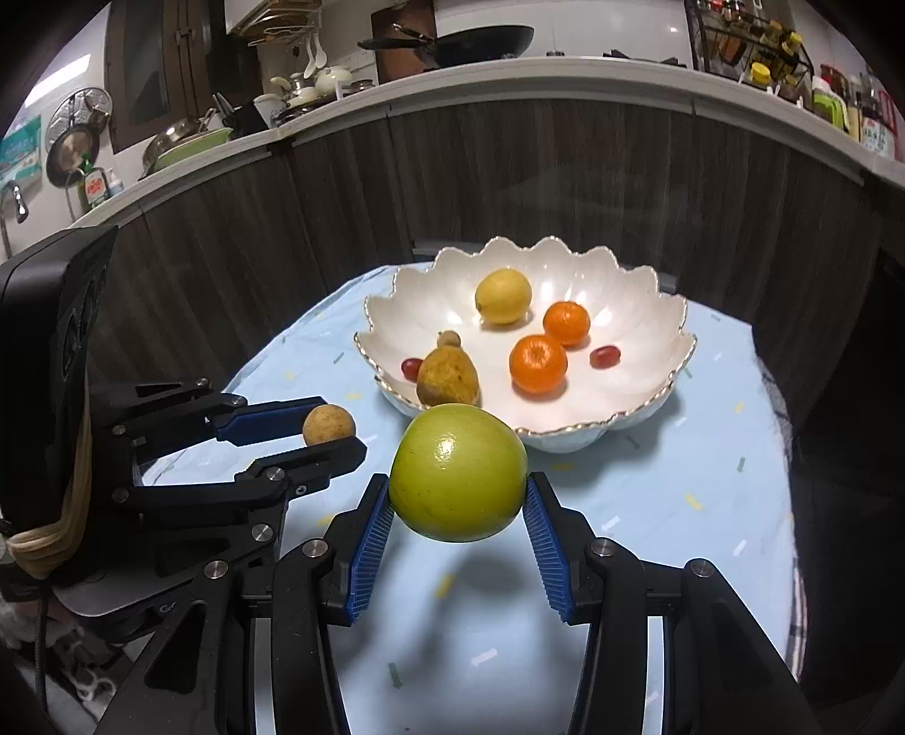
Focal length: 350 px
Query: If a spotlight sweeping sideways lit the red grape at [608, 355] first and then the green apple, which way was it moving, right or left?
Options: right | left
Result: left
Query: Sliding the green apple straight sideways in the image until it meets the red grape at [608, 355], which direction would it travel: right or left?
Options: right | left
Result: right
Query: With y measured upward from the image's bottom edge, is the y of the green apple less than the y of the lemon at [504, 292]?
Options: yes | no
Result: yes
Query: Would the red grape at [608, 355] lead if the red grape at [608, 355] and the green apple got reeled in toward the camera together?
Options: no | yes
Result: no
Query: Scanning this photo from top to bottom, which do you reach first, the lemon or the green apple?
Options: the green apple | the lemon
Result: the lemon
